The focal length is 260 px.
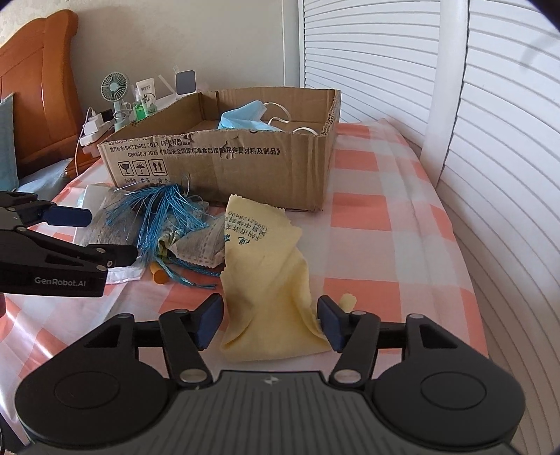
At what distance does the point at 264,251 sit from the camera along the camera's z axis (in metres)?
0.15

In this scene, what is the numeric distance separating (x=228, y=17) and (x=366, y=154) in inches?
33.36

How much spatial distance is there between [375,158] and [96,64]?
106.0 cm

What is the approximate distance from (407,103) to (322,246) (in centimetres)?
36.9

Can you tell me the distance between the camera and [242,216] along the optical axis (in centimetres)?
17.2

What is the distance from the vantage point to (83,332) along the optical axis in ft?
0.51

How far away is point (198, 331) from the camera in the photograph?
0.295 ft

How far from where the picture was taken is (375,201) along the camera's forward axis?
9.86 inches

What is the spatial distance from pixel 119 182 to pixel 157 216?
113mm

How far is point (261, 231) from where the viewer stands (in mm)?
161

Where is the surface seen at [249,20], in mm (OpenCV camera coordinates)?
(-85, -817, 721)

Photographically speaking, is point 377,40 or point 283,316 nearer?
point 283,316

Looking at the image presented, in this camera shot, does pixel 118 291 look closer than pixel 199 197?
Yes

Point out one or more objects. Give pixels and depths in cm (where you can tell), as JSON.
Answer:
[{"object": "wooden headboard", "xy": [35, 88]}, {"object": "yellow cloth", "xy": [270, 284], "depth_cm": 12.9}, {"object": "mask", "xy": [245, 117]}, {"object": "slatted white shutter", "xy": [490, 140]}, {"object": "box", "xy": [224, 165], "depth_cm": 22.4}]

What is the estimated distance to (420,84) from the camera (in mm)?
332

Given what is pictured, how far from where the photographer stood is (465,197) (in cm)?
27.3

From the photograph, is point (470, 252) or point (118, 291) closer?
point (118, 291)

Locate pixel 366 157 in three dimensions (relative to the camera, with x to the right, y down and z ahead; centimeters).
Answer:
(12.7, -11.1, 32.5)
